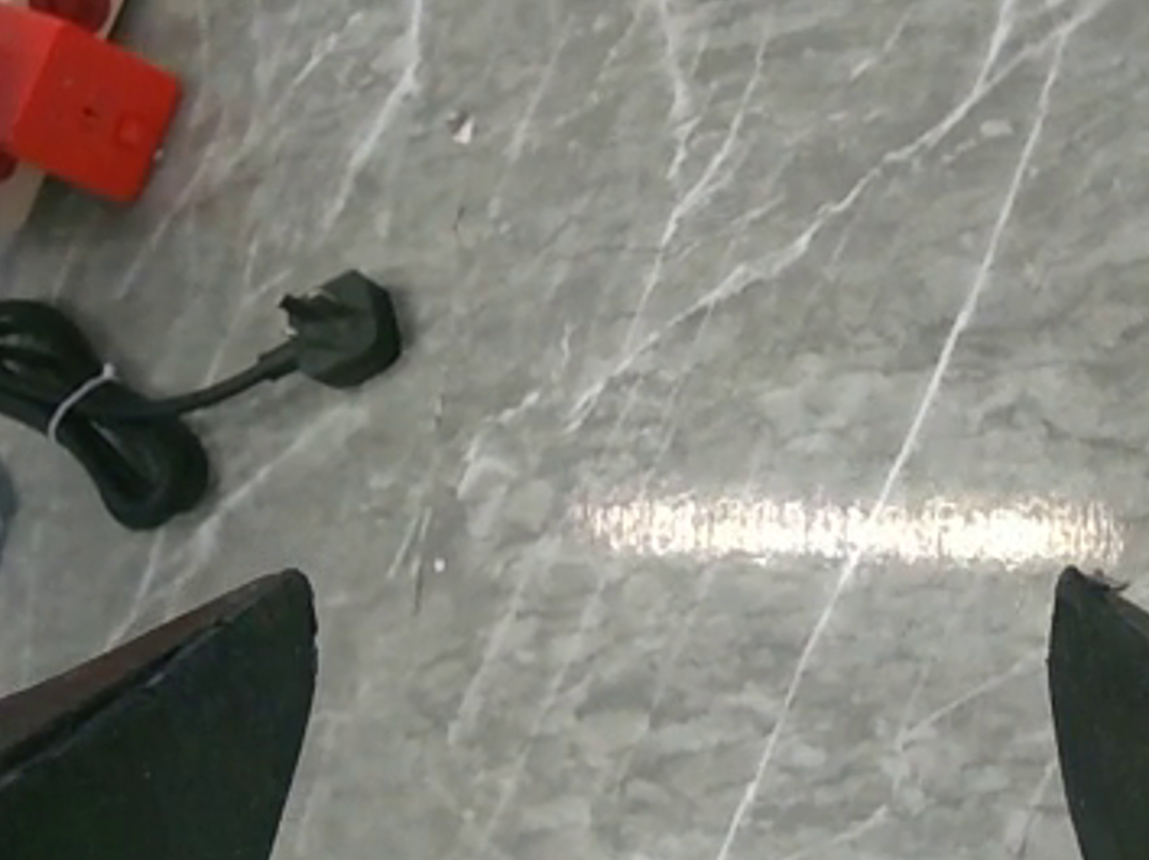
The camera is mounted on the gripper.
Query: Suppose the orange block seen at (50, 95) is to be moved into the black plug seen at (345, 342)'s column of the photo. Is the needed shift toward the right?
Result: yes
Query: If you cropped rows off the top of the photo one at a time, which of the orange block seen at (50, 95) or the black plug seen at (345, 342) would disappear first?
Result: the orange block
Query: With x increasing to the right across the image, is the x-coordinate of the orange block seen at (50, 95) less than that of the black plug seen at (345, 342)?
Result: yes
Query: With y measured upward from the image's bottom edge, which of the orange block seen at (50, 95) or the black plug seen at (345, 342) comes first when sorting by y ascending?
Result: the black plug
